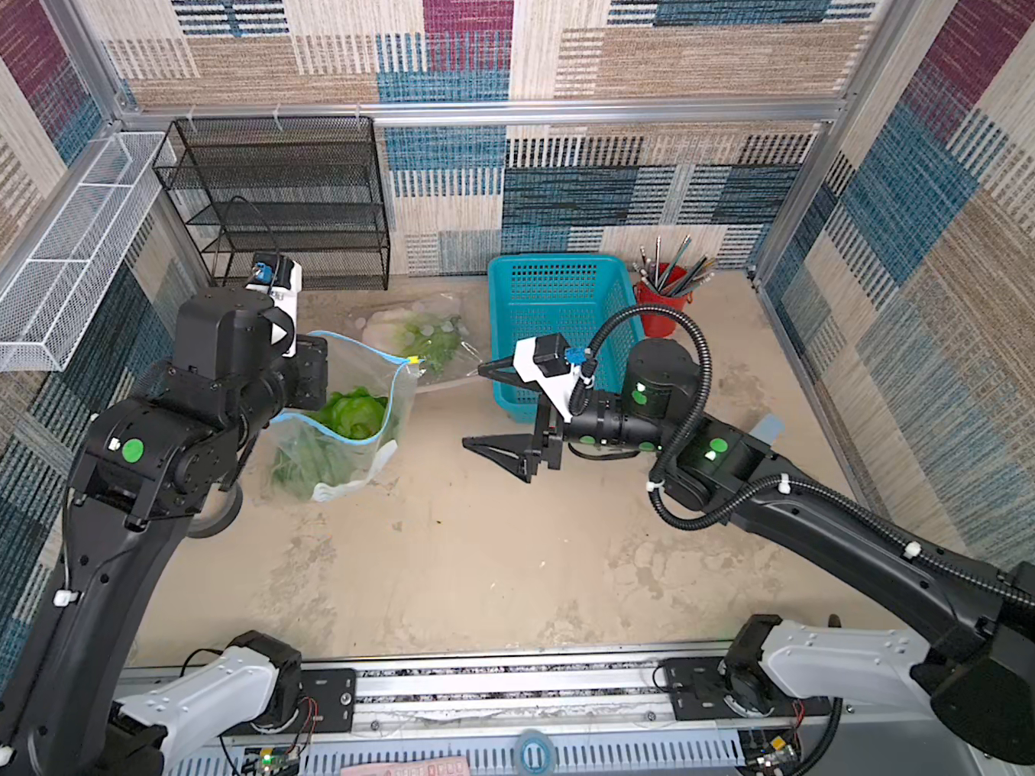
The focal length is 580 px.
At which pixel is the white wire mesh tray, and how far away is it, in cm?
(93, 231), 82.9 cm
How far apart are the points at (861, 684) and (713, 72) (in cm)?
83.9
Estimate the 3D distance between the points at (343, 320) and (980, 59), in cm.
104.3
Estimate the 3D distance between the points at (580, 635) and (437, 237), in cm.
76.1
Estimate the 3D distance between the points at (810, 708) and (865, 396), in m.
0.488
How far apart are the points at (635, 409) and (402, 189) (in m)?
0.713
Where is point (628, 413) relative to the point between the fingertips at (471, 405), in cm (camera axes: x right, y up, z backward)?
14.9, 0.1, 7.2
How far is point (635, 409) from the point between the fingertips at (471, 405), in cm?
17.5
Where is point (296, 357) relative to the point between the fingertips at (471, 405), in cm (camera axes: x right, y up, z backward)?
-16.5, 5.5, 8.5
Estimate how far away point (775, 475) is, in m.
0.507
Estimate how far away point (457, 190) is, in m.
1.108
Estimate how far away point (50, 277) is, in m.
0.761
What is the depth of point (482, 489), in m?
0.929
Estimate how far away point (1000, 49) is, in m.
0.699
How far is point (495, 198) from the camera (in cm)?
112.4
